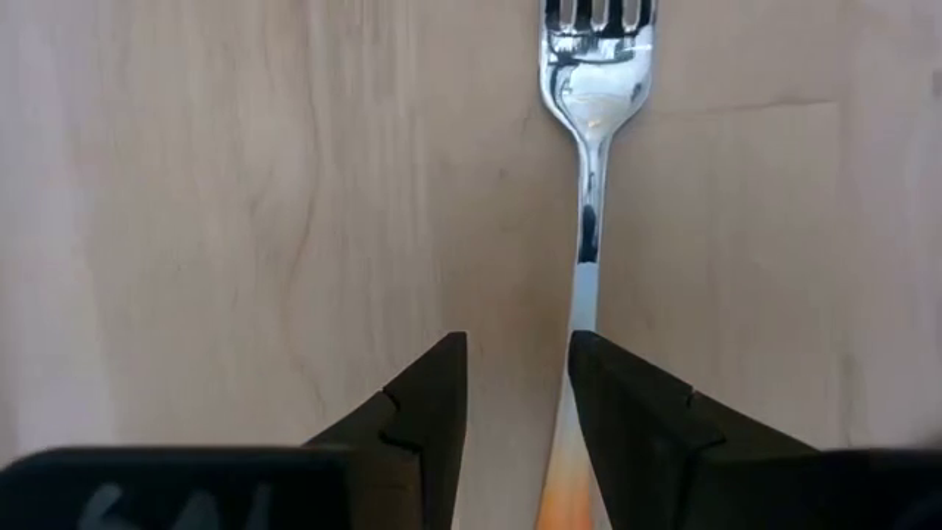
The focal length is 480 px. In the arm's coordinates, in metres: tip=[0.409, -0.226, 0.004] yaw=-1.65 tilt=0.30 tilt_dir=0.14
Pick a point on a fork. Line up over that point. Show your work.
Fork: at (596, 52)
Spot straight below the gripper: (517, 341)
Gap right in the image ≈ 0.018 m
Gap up in the image ≈ 0.068 m
Image right, in the arm's axes = (cos(yaw), sin(yaw)) = (cos(-1.65), sin(-1.65)) = (-0.079, -0.997)
Image up, in the arm's axes = (-sin(yaw), cos(yaw)) = (0.997, -0.079)
Move = gap right × image right + gap up × image up = 0.018 × (-0.079, -0.997) + 0.068 × (0.997, -0.079) = (0.066, -0.023) m
Target = tip + move = (0.409, -0.226) + (0.066, -0.023) = (0.475, -0.249) m
Length of the move = √(0.066² + (-0.023)²) = 0.070 m
Lined up already (within 0.02 m)? 0.070 ≥ 0.02, so no
